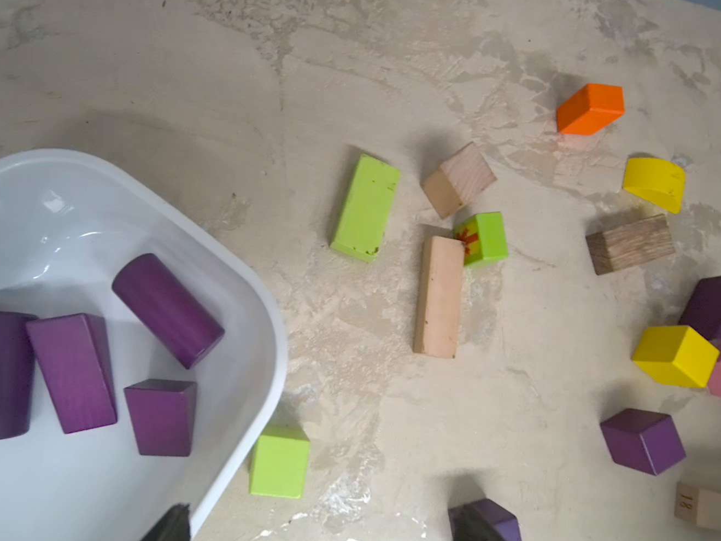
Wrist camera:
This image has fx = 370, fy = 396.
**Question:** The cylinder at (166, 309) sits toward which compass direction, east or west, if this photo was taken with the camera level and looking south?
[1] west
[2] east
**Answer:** 2

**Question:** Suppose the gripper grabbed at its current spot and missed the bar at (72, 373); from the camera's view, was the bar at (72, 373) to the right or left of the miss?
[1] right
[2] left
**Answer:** 2

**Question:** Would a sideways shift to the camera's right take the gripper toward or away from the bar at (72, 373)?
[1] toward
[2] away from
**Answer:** 2

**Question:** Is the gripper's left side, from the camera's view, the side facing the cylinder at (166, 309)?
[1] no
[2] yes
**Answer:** 2

